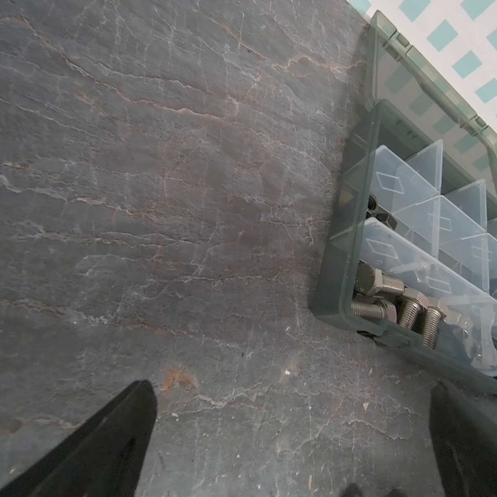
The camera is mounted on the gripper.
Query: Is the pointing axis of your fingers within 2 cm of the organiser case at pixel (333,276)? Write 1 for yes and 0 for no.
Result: 0
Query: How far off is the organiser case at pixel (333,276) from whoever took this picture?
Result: Roughly 20.4 cm.
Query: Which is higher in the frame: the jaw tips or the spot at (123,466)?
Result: The jaw tips.
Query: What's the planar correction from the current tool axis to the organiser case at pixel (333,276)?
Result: Right: 3.5 cm, down: 2.6 cm.
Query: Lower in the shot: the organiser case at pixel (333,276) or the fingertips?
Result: The fingertips.
